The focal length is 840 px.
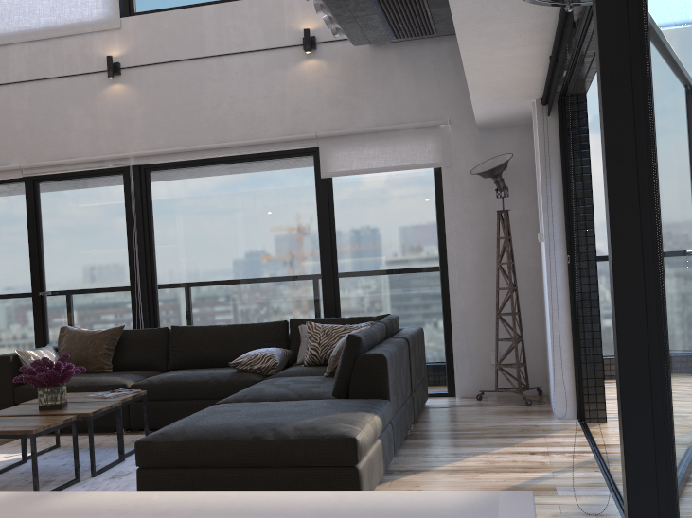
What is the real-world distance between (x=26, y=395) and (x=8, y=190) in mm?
2285

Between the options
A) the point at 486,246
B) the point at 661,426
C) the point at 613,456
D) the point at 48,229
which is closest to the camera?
the point at 661,426

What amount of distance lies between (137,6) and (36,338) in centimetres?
302

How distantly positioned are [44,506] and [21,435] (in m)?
3.06

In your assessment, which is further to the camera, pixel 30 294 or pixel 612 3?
pixel 30 294

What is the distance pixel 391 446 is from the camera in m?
4.29

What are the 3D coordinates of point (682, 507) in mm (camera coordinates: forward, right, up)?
(2876, 1133, -840)

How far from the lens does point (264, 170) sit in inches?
272

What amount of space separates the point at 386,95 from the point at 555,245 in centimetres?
198

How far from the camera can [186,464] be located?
3.55 meters

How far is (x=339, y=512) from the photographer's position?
1.07 metres

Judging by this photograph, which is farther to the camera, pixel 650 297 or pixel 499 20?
pixel 499 20

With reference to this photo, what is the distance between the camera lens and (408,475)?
4123 millimetres

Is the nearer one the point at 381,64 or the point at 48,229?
the point at 381,64

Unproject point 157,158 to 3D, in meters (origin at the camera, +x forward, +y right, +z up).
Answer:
(6.99, -1.58, 0.85)

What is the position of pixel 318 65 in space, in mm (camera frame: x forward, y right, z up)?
(6748, -222, 1546)

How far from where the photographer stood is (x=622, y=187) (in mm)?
2880

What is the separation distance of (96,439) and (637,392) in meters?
3.86

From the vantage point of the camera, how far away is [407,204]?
670 centimetres

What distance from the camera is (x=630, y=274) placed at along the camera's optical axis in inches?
113

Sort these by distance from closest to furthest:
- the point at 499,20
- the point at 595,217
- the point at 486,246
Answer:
1. the point at 499,20
2. the point at 486,246
3. the point at 595,217

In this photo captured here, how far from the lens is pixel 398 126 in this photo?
6579mm

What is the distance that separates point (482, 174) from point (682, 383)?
3.41 m
